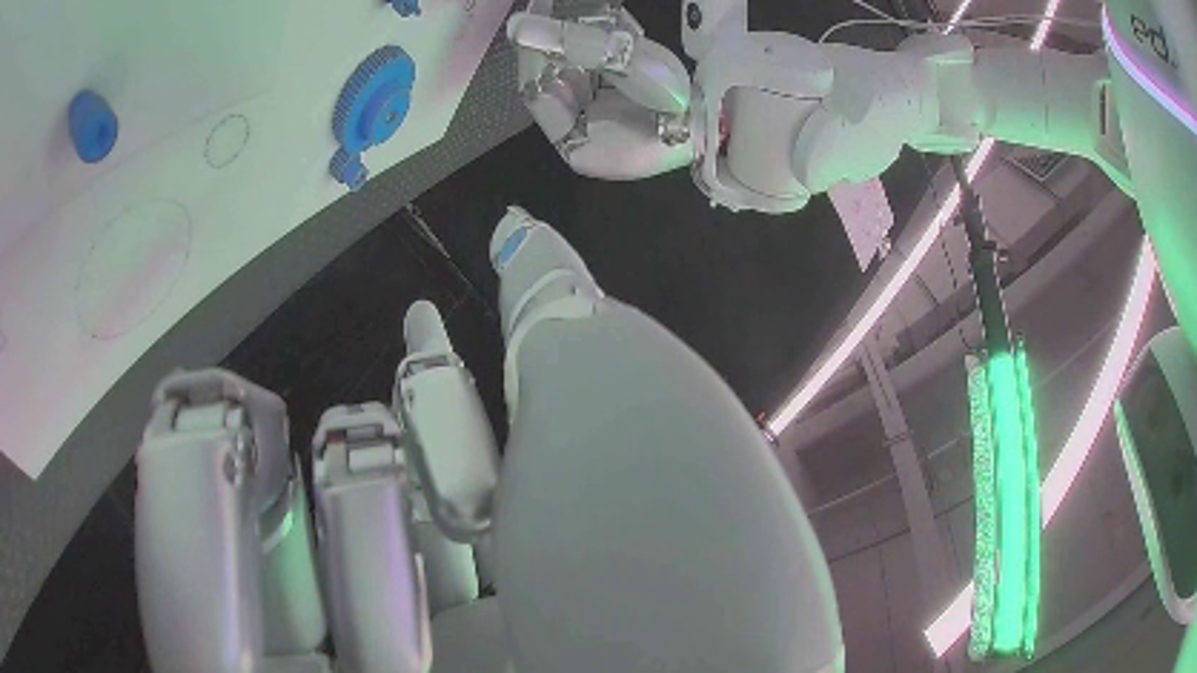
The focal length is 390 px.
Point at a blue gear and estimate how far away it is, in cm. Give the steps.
Position in the image: (373, 104)
Edge pixels: (350, 149), (400, 49)
Size in the image = sqrt((400 - 350)**2 + (149 - 49)**2) = 112 px
True size ~ 5.7 cm
Distance = focal length * true size / size in the image = 390 * 5.7 / 112 = 19.8 cm
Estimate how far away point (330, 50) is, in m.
0.150
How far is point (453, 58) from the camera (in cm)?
27.0
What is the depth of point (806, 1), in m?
0.499
